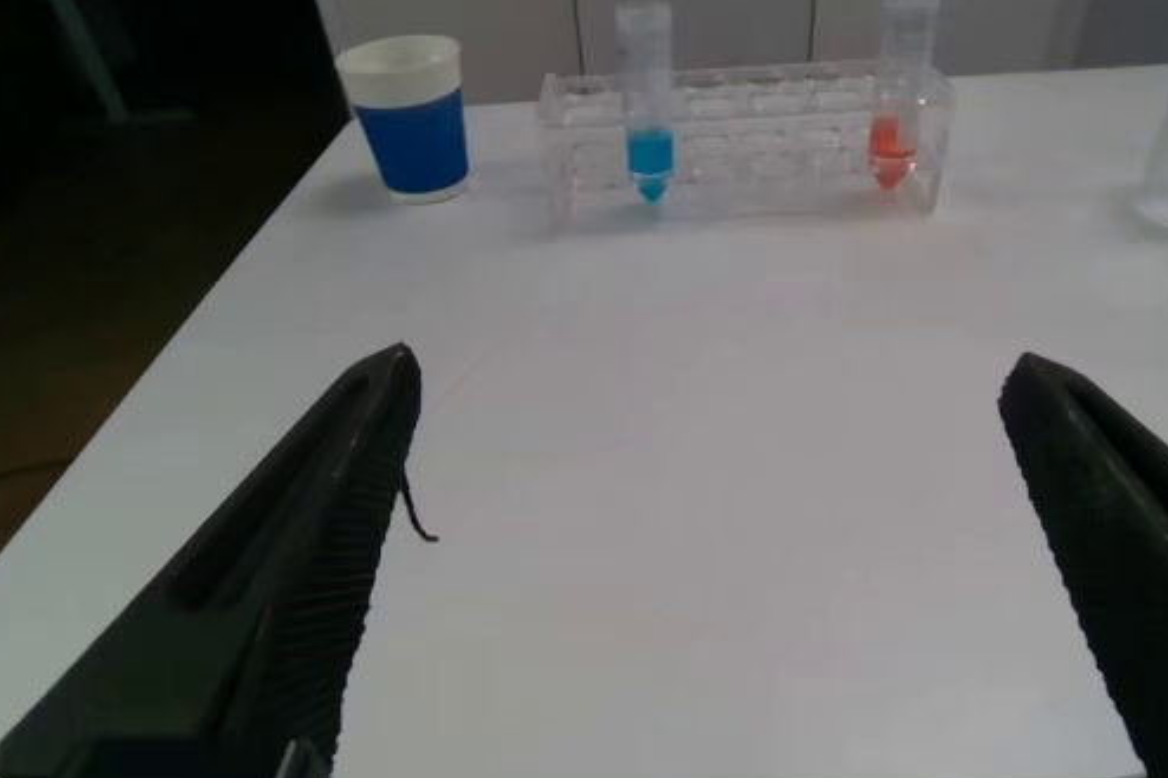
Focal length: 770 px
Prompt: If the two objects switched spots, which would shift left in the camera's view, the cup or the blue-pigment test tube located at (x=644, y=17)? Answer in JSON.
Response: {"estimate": "the blue-pigment test tube"}

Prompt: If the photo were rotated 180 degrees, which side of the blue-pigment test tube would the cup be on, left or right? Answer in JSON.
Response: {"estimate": "right"}

